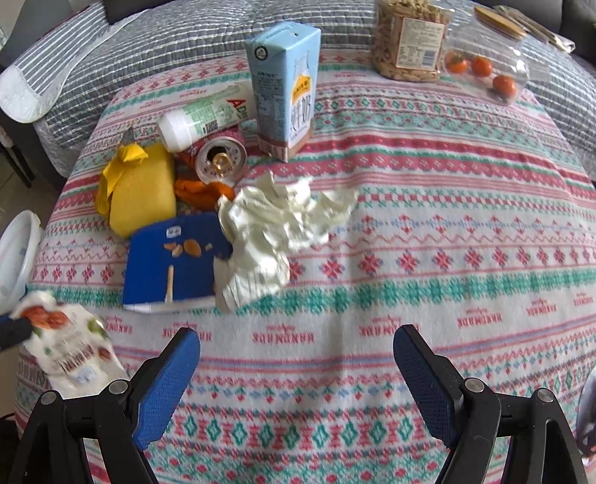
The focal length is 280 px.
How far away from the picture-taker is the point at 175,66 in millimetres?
373

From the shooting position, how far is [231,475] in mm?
137

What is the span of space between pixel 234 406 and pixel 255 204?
13.5 cm

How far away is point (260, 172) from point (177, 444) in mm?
238

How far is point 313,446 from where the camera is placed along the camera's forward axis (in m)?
0.144

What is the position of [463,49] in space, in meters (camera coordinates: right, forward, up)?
(0.267, 0.303, 0.330)

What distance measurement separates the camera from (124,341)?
0.185 metres

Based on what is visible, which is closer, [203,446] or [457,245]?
[203,446]

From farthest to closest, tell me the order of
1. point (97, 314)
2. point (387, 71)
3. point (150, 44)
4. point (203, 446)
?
1. point (150, 44)
2. point (387, 71)
3. point (97, 314)
4. point (203, 446)

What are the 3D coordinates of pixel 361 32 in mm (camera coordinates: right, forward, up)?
(100, 338, 355)

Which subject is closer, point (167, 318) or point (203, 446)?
point (203, 446)

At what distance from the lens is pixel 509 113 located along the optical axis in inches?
11.05

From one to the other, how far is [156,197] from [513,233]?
0.315m

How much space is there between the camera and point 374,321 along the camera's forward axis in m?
0.178

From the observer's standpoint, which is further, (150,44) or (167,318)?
(150,44)

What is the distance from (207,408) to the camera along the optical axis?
0.530ft

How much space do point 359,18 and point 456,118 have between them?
0.253m

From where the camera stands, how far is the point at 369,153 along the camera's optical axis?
0.241 meters

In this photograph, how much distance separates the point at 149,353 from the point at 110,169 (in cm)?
15.4

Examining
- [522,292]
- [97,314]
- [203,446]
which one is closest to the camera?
[203,446]

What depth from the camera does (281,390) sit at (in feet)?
0.544

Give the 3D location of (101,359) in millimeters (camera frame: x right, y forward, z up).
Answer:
(-165, 175, -89)

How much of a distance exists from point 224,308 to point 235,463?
4.26 inches
